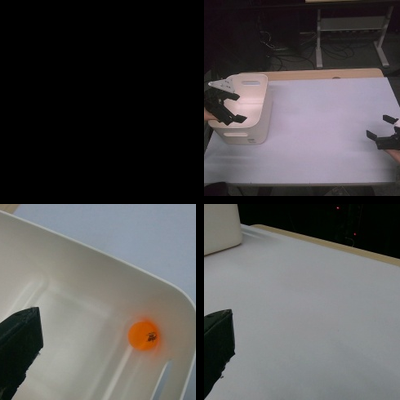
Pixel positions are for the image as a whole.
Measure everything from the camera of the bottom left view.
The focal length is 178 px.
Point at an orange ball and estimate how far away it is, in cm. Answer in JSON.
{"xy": [144, 335], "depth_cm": 26.2}
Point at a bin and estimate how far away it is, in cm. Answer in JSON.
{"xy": [73, 269], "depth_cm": 21.9}
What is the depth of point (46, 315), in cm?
29.4
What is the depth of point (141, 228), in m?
0.34
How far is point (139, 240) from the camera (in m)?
0.33
